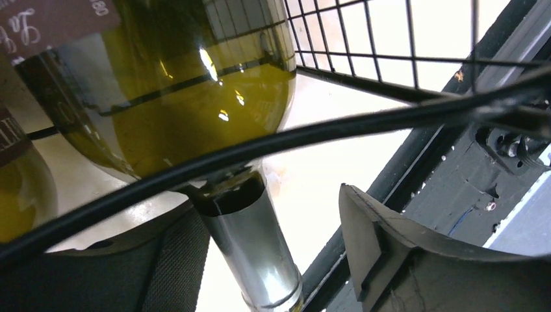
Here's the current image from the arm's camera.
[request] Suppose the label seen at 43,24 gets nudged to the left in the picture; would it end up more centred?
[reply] No
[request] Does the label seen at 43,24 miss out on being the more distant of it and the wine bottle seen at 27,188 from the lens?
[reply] Yes
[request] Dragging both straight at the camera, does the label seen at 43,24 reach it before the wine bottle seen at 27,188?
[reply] Yes
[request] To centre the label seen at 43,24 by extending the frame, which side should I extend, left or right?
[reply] Left
